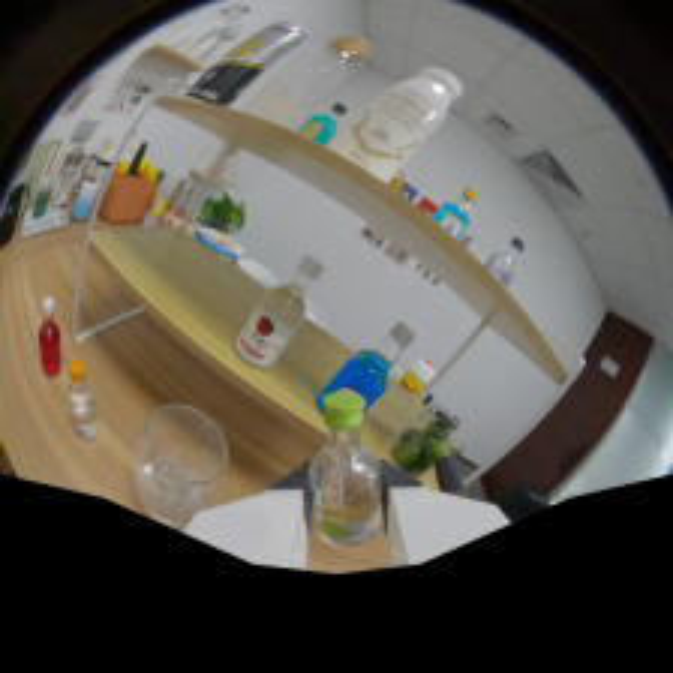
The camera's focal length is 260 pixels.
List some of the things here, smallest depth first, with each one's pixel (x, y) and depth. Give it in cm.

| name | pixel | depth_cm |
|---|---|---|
| clear liquor bottle | [277, 316] | 18.9 |
| clear drinking glass | [181, 455] | 19.0 |
| blue liquid bottle | [365, 374] | 20.0 |
| blue liquid bottle | [319, 127] | 22.5 |
| blue liquid bottle | [455, 217] | 23.9 |
| clear liquor bottle | [503, 265] | 25.0 |
| glass jar with lid | [178, 205] | 54.6 |
| green potted plant | [223, 214] | 120.3 |

